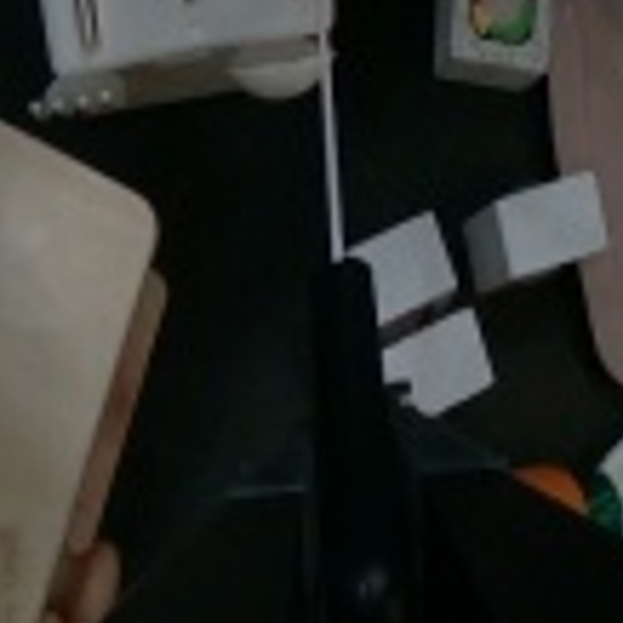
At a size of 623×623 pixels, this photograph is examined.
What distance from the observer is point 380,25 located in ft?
1.098

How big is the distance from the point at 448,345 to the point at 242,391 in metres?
0.075

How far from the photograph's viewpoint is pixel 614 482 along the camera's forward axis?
1.071 feet

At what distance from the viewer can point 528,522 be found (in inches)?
3.91

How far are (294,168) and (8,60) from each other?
4.10 inches

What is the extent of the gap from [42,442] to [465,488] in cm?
11.5

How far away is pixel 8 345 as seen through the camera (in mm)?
195

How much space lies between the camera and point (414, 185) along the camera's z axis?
332 mm

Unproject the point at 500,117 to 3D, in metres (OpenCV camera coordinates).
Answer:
(0.072, -0.056, 0.339)

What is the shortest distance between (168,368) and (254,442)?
36mm

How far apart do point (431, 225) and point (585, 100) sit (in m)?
0.095

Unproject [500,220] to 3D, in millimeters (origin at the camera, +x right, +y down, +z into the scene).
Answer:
(63, -23, 297)

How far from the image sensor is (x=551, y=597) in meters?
0.085

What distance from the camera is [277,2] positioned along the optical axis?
214mm

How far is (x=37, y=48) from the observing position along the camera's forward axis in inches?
12.33

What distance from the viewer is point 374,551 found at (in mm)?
109

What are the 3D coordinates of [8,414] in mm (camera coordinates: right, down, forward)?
(-66, 17, 193)
